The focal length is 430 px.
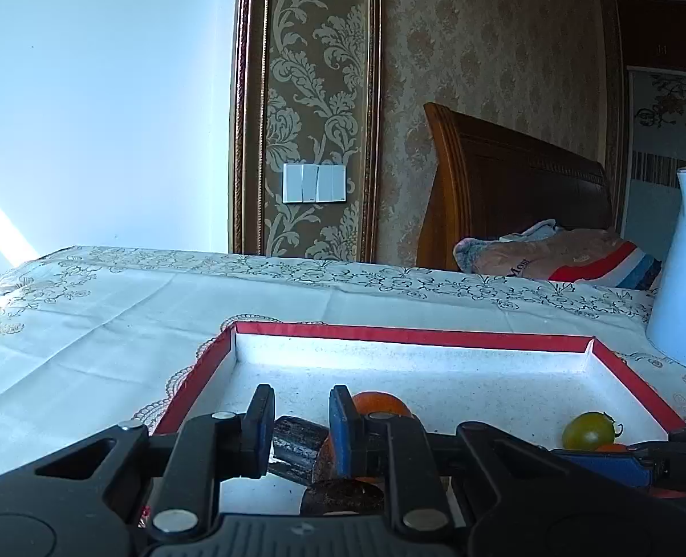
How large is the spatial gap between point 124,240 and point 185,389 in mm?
691

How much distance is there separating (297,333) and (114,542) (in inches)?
10.81

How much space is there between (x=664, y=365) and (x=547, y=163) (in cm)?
153.7

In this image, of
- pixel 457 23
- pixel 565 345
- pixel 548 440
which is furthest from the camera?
pixel 457 23

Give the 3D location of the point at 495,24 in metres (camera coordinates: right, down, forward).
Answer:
(0.618, -0.991, 1.382)

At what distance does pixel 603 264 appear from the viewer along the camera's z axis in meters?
1.33

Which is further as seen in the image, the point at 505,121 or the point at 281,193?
the point at 505,121

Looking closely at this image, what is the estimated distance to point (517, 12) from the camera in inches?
57.85

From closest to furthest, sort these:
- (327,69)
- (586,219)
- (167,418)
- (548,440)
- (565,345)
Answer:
(167,418) < (548,440) < (565,345) < (327,69) < (586,219)

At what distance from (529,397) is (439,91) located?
119.0 centimetres

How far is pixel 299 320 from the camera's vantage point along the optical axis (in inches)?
16.73

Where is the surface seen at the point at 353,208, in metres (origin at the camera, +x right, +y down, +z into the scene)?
(0.027, -0.176, 1.075)

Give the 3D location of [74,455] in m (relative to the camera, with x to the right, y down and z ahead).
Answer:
(-0.056, 0.038, 0.072)

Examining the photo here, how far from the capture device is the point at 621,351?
0.39 metres

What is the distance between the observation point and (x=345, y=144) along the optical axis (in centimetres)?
101.1

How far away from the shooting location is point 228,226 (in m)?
0.87

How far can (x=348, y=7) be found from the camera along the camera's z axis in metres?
0.92

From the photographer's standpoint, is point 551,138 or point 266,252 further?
point 551,138

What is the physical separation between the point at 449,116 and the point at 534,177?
555 mm

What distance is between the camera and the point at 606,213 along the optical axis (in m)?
2.27

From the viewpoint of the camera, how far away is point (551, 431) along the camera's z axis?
0.26m

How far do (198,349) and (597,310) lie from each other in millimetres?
505
